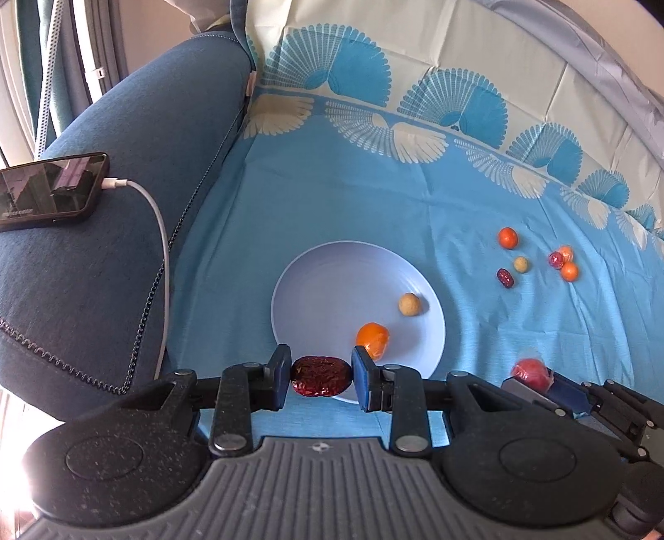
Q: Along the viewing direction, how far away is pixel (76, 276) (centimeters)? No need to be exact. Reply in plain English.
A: It's about 18 centimeters away.
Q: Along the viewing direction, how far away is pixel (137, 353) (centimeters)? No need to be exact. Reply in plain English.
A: It's about 24 centimeters away.
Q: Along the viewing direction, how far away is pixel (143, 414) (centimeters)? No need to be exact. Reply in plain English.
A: It's about 6 centimeters away.
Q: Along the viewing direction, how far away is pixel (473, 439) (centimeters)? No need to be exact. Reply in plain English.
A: It's about 6 centimeters away.
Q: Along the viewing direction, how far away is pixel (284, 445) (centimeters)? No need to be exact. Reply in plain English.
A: It's about 6 centimeters away.
